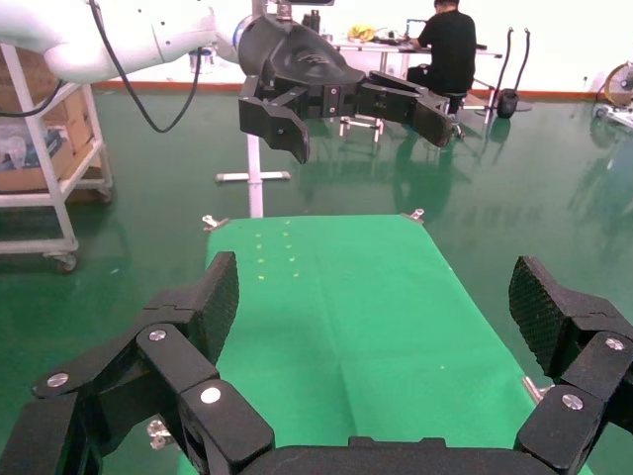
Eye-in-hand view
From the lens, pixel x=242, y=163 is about 3.20 metres away.
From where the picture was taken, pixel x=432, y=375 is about 0.78 metres away.
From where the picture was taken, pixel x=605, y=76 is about 4.71 metres away.
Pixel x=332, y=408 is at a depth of 0.73 metres.
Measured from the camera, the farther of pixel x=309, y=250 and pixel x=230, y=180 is pixel x=230, y=180.
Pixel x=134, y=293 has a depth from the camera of 1.99 metres.
